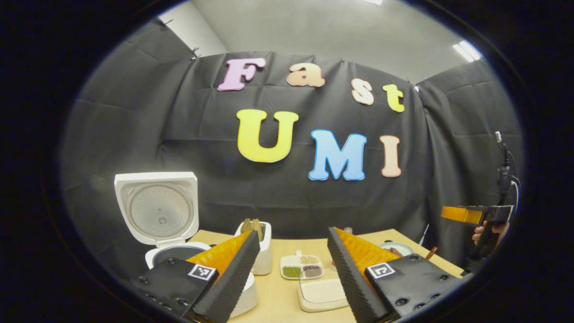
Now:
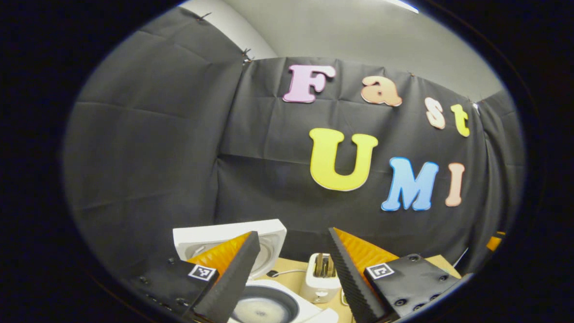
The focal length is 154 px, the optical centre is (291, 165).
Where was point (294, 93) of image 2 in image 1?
[227, 82]
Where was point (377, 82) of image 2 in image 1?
[303, 68]
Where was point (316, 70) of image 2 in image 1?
[249, 62]
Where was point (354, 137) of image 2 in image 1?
[276, 114]
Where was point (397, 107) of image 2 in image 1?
[320, 87]
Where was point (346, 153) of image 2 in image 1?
[269, 129]
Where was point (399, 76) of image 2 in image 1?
[328, 62]
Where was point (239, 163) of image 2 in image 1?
[180, 146]
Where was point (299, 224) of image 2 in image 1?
[233, 198]
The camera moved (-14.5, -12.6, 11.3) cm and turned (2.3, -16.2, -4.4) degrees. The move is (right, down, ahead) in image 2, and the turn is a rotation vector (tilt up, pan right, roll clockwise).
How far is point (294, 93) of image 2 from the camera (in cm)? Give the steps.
Same point in image 1: (227, 82)
Lens distortion: too large to triangulate
Depth ≈ 80.7 cm
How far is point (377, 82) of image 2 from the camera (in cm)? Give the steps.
Same point in image 1: (303, 68)
Lens distortion: too large to triangulate
Depth ≈ 73.0 cm
